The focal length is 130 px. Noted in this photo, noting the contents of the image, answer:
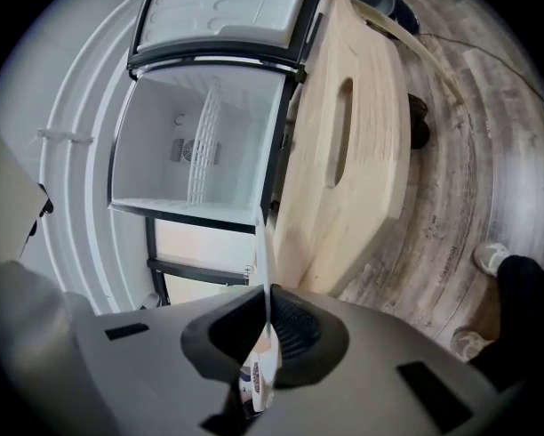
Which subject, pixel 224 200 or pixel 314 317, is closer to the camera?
pixel 314 317

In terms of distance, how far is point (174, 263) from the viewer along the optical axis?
1112mm

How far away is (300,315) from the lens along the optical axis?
6.9 centimetres

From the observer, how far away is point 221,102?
348 mm

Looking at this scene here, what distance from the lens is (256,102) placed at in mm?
352

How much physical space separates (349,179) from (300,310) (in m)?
0.096

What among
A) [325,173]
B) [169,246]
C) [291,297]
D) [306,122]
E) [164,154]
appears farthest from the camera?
[169,246]

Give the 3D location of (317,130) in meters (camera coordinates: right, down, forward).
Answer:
(0.061, -0.117, 0.157)

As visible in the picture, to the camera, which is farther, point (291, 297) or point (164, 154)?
point (164, 154)

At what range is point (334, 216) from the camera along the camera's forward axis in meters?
0.106

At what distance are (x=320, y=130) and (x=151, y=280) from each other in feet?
5.929

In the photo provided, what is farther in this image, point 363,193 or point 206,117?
point 206,117

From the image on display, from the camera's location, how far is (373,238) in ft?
0.219

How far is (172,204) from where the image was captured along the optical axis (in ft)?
1.001

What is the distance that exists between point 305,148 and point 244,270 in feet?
4.112

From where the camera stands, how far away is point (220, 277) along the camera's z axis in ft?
3.741

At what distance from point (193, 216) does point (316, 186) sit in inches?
10.43

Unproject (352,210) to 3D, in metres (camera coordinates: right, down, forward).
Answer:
(0.056, -0.005, 0.086)

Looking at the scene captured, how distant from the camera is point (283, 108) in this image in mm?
254

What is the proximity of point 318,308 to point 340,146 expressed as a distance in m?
0.146

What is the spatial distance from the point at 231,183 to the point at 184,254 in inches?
42.46

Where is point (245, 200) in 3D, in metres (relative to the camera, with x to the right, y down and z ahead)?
(-0.097, -0.064, 0.488)

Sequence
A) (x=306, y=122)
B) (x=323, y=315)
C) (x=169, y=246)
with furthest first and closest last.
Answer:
(x=169, y=246) > (x=306, y=122) > (x=323, y=315)
